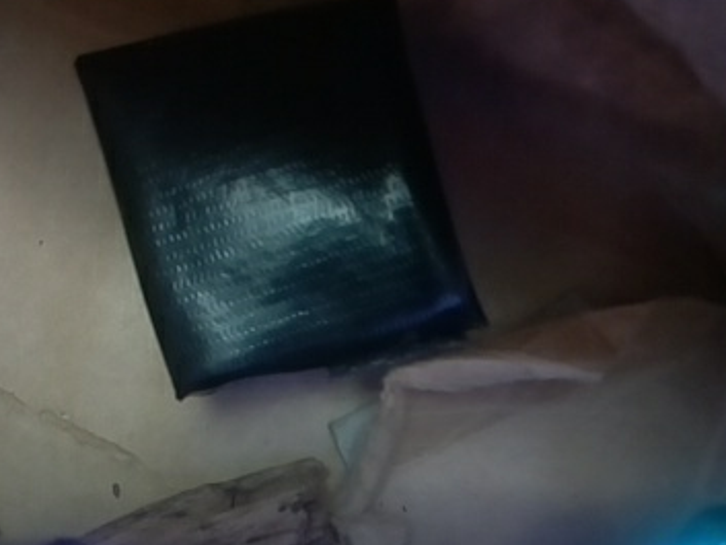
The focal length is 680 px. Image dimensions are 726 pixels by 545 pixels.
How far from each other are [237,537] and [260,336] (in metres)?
0.034

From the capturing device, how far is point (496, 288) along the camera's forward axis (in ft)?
0.346

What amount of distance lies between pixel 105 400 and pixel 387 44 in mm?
66

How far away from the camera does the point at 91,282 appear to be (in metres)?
0.105

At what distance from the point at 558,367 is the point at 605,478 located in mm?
18

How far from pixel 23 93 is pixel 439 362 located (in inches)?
3.02

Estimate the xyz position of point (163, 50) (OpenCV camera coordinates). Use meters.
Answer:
(-0.025, -0.028, 0.086)

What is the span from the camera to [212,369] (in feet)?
0.276

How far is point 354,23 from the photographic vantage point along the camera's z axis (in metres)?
0.088

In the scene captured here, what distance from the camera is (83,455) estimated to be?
0.102 metres

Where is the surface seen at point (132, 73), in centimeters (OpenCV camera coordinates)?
(-2.9, -2.5, 8.6)

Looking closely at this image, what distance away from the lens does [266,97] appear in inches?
3.41

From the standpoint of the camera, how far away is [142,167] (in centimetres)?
8.5

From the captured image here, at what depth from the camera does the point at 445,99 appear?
0.105 meters

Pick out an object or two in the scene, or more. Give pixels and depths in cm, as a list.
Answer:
- black box (282,188): 8.6 cm
